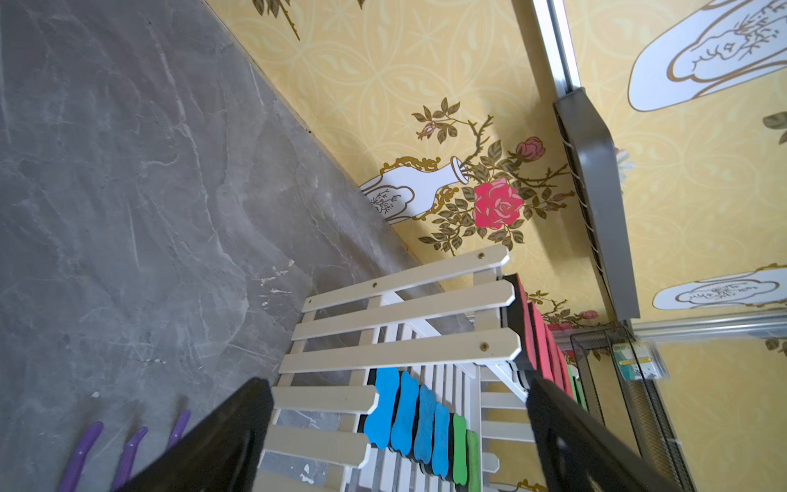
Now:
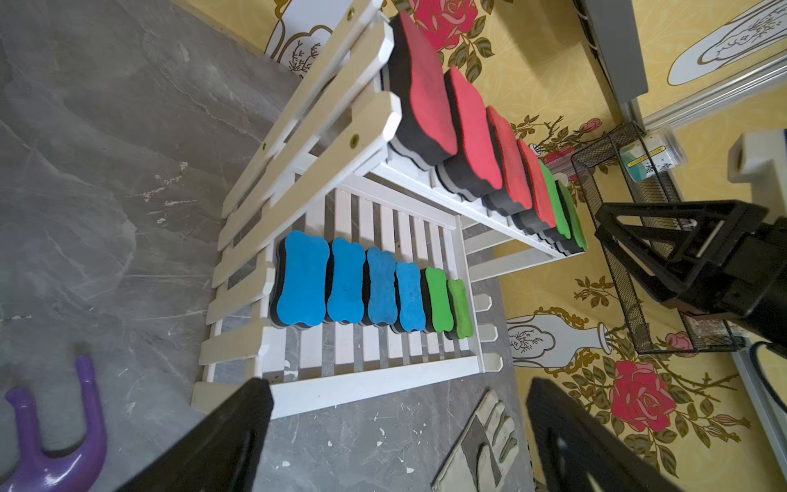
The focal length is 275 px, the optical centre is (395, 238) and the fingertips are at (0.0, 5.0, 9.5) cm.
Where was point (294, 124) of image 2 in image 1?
[410, 288]
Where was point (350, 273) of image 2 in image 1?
[408, 406]
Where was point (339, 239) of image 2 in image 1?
[406, 372]
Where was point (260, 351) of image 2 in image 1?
[360, 464]
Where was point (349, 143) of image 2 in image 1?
[479, 346]
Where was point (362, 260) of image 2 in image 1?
[416, 394]
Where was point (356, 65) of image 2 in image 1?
[485, 295]
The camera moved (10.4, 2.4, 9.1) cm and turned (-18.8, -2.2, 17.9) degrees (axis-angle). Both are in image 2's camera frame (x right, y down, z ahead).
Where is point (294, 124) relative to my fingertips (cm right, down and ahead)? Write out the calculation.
In image 1: (410, 288)
Lens distortion: small
With the camera's turn undone = (410, 288) rotated by (18.8, 2.2, -17.9) degrees = (421, 190)
Parallax in x = 421 - 294 = 127 px
Pixels from centre = 421 - 395 = 26 px
Depth = (focal length * move right - pixels from centre * move ahead) / parallax = (275 * 10.4 - 26 * 9.1) / 127 = (2860 - 236.6) / 127 = 2623.4 / 127 = 20.7 cm
Right of the camera ~ -7.5 cm
Down from the camera ~ -8.0 cm
From the fingertips = (right, down, depth) - fingertips = (-7.5, -8.0, 20.7) - (0.0, 5.0, 9.5) = (-7.5, -13.0, 11.2) cm
Between the fingers? no
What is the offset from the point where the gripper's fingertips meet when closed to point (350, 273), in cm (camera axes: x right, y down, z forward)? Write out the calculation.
In image 1: (408, 406)
Lens distortion: small
With the camera's turn undone = (408, 406) rotated by (18.8, 2.2, -17.9) degrees = (448, 290)
Parallax in x = 448 - 350 = 98 px
Pixels from centre = 448 - 395 = 53 px
Depth = (focal length * move right - pixels from centre * move ahead) / parallax = (275 * 10.4 - 53 * 9.1) / 98 = (2860 - 482.3) / 98 = 2377.7 / 98 = 24.3 cm
Right of the camera ~ -3.9 cm
Down from the camera ~ 2.9 cm
From the fingertips = (right, down, depth) - fingertips = (-3.9, 2.9, 24.3) - (0.0, 5.0, 9.5) = (-3.9, -2.1, 14.8) cm
Between the fingers? no
